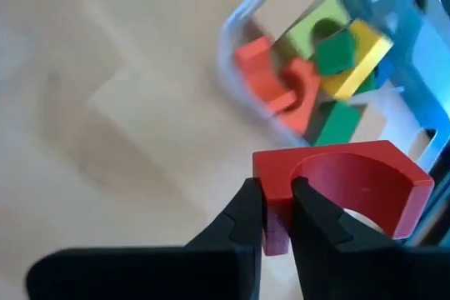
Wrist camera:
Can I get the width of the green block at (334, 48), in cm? 3.2 centimeters.
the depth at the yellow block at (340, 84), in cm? 23.3 centimeters.
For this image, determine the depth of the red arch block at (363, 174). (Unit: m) 0.111 meters.
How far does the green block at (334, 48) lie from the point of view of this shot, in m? 0.223 meters.
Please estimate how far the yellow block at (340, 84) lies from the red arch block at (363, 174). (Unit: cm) 14.2 centimeters.
